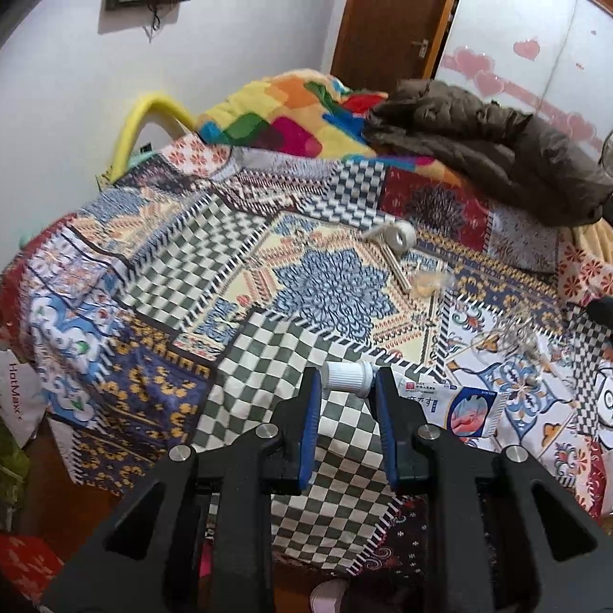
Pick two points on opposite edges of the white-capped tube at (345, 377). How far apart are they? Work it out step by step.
Actual size ~ 1.3 cm
Edge pixels: (343, 391), (349, 362)
Apparent size = sqrt((349 - 343)**2 + (391 - 362)**2) = 30 px
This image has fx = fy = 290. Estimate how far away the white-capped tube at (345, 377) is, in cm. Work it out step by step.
Depth = focal length * actual size / apparent size = 290 * 1.3 / 30 = 12.6 cm
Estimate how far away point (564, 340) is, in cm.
32.9
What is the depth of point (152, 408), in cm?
20.4
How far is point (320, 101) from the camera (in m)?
0.61
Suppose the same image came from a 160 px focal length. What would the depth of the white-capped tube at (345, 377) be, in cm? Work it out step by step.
Depth = focal length * actual size / apparent size = 160 * 1.3 / 30 = 6.9 cm
